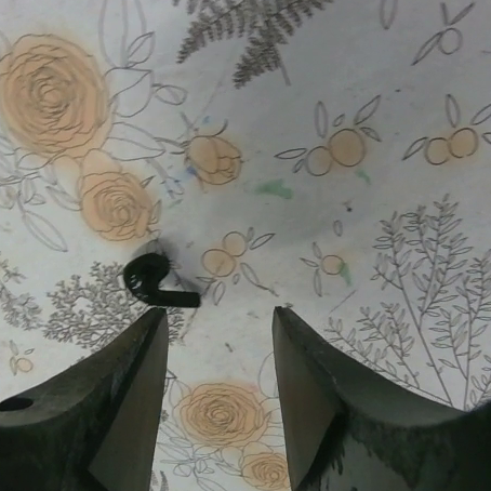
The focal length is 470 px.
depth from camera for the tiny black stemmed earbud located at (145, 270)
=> The picture puts the tiny black stemmed earbud located at (145, 270) at a depth of 6.8 inches.
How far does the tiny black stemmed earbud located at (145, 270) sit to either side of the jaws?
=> The sideways correction needed to align the end effector with the tiny black stemmed earbud located at (145, 270) is 1.1 inches to the left.
